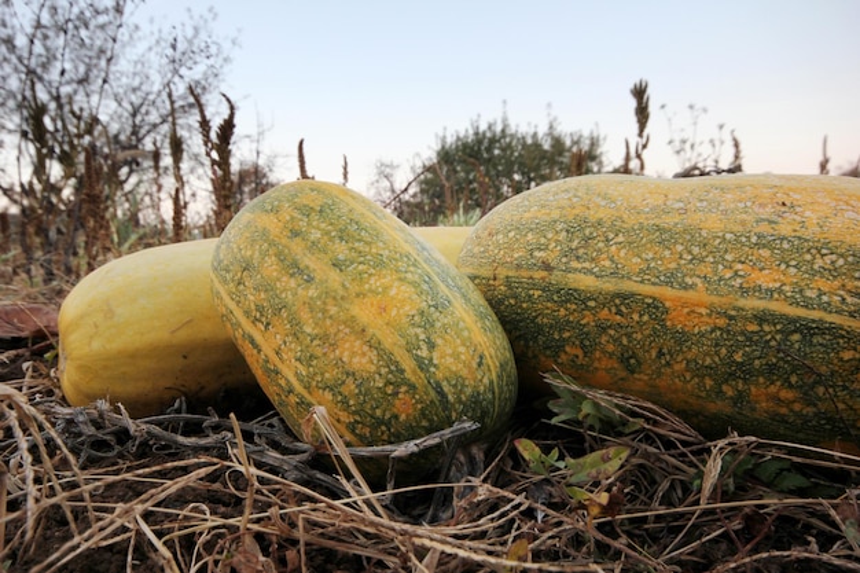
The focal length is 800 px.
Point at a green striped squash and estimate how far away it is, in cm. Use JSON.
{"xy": [357, 318], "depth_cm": 60.1}
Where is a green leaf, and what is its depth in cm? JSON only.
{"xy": [596, 465], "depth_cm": 57.3}
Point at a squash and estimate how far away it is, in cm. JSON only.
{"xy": [161, 330], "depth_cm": 77.6}
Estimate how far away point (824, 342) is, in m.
0.597
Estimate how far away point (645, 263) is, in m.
0.664
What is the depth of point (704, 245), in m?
0.653
